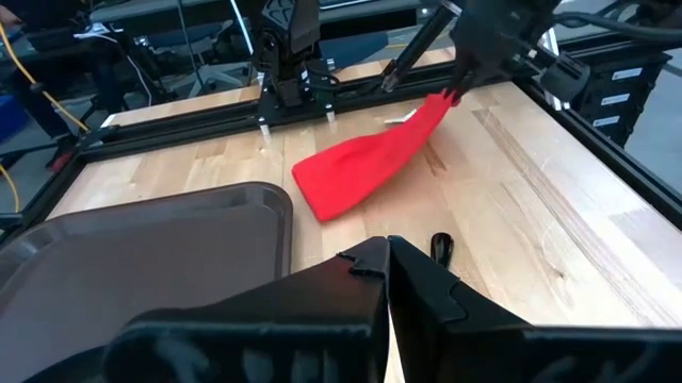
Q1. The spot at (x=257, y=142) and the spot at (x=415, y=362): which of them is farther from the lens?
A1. The spot at (x=257, y=142) sits farther back.

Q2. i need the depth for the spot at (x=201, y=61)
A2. Maybe 2816 millimeters.

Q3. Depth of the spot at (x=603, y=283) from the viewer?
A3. Close to 287 millimeters.

